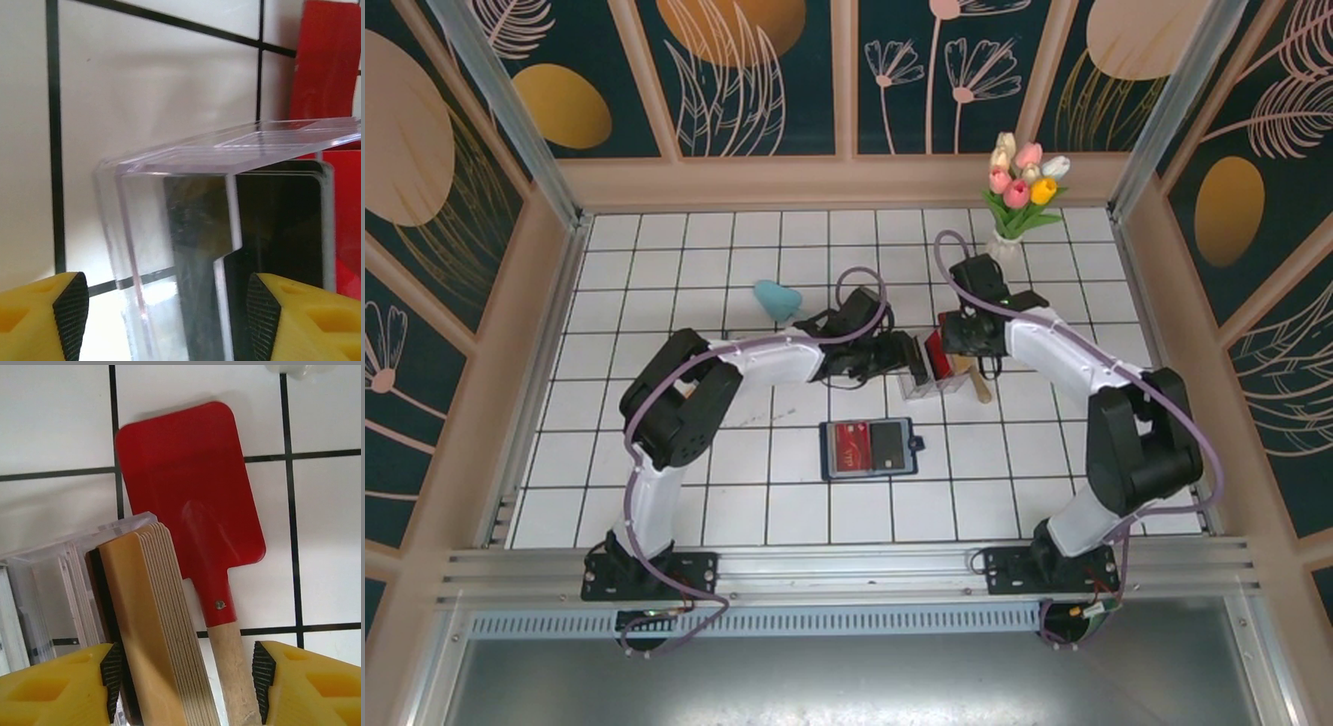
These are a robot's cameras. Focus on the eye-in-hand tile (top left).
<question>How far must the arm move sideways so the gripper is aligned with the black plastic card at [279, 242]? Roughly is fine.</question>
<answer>right 0.03 m</answer>
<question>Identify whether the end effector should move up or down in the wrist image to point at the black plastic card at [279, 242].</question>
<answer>up</answer>
